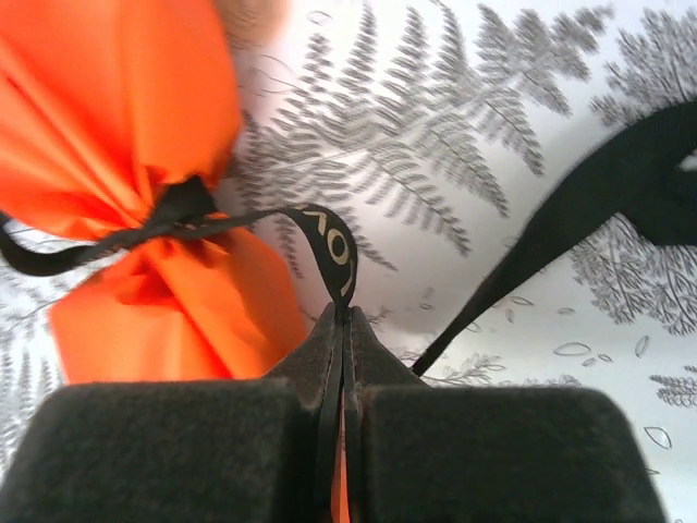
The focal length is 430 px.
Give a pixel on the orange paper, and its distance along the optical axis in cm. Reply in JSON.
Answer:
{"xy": [98, 98], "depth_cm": 15.2}

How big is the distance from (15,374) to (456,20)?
33.3 cm

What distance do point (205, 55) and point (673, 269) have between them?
0.182 m

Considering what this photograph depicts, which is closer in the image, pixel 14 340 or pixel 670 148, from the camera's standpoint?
pixel 670 148

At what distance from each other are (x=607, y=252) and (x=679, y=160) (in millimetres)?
34

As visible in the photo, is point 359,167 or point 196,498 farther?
point 359,167

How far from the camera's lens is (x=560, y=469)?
0.030 m

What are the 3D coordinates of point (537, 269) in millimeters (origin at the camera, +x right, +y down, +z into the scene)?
(66, 3, 151)

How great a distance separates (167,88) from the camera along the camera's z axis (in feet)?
0.509

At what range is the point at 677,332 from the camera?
0.451ft

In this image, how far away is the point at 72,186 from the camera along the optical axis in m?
0.163

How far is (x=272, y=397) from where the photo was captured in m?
0.035

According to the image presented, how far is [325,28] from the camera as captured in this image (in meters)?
0.170

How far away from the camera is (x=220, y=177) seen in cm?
19.2

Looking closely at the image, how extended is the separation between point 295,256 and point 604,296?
12.0 centimetres

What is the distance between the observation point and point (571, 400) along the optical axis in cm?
3.4

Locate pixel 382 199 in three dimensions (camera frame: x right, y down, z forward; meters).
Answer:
(0.013, -0.024, 0.170)

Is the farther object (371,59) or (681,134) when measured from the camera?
(371,59)

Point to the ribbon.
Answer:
(332,246)
